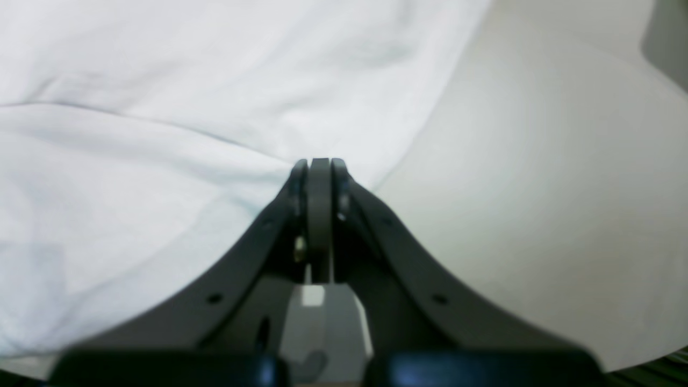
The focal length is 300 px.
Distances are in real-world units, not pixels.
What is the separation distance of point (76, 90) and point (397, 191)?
0.450 ft

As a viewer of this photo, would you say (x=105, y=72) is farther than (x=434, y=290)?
Yes

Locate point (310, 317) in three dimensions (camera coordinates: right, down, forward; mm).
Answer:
(-15, 56, 133)

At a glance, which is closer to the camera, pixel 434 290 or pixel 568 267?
pixel 434 290

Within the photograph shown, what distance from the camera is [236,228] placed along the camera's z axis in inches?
4.87

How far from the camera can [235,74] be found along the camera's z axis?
0.125 meters

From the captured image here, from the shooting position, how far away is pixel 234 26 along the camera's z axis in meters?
0.124

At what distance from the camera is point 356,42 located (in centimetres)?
13.5

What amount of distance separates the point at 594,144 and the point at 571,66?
0.157 ft

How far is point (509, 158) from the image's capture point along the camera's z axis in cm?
15.9

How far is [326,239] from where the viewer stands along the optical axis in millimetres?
96

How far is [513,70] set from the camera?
0.521 feet

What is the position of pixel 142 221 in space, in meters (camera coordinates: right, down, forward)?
(-0.080, 0.011, 0.116)

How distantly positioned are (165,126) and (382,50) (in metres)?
0.101

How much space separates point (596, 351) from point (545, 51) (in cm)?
18.2

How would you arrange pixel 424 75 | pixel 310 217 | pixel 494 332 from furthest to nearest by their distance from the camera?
pixel 424 75, pixel 310 217, pixel 494 332

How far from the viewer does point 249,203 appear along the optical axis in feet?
0.409

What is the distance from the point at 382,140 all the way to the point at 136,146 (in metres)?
0.103

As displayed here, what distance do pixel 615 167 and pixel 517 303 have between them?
0.345ft

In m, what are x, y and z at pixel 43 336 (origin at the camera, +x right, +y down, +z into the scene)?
(-0.112, 0.053, 0.108)

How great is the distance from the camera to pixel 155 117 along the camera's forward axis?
0.385 feet

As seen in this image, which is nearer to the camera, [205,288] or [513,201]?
[205,288]

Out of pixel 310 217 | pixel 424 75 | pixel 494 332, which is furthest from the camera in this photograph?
pixel 424 75
